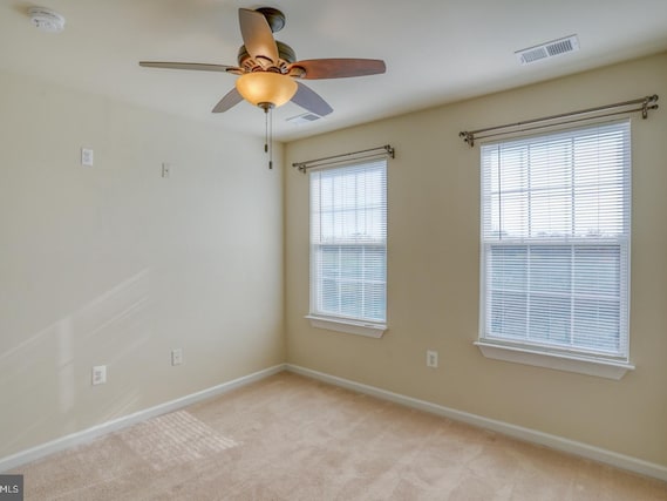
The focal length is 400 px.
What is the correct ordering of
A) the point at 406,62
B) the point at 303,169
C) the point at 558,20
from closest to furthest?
1. the point at 558,20
2. the point at 406,62
3. the point at 303,169

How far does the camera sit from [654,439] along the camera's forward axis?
2453mm

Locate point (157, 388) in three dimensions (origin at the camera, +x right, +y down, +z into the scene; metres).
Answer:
(-1.45, 1.14, 3.27)

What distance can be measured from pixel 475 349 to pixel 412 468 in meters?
1.02

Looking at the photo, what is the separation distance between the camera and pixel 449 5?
1.91 meters

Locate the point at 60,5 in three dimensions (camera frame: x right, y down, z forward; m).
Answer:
(-1.26, -1.13, 1.80)

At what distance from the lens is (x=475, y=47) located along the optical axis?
2.32m

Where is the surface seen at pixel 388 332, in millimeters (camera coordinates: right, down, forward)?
(484, 727, 3591)

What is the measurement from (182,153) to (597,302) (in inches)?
130

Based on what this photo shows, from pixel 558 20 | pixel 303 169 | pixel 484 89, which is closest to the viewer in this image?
pixel 558 20

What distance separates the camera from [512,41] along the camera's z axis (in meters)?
2.26

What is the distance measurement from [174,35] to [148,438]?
264cm

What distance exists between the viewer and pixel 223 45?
2.20 meters

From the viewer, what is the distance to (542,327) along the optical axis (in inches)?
111

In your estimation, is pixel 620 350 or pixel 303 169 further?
pixel 303 169

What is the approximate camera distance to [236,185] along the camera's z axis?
388 cm

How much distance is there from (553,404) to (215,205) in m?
3.10

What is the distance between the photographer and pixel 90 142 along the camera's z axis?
286 cm

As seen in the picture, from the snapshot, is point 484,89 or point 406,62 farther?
point 484,89

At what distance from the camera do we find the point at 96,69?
97.4 inches

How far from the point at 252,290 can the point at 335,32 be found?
2620mm

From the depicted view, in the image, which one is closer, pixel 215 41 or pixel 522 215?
pixel 215 41

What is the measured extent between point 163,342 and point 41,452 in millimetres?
1050
